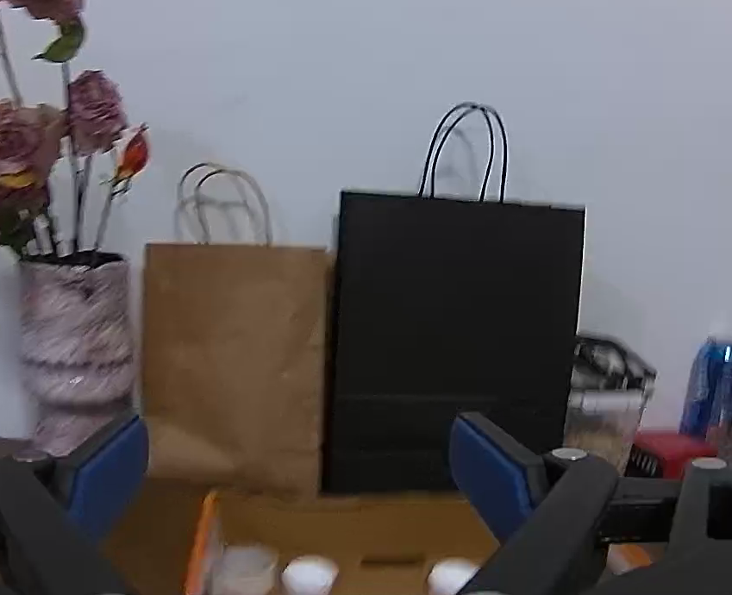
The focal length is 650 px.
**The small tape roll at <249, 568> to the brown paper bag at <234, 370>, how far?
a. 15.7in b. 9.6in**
b

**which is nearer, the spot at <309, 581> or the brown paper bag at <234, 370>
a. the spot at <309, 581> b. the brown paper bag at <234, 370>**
a

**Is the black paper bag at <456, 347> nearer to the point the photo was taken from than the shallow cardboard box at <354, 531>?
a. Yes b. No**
b

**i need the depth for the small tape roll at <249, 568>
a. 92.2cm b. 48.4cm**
b

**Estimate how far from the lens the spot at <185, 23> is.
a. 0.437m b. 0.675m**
b

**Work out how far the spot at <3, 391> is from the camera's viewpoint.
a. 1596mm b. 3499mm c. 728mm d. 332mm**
c

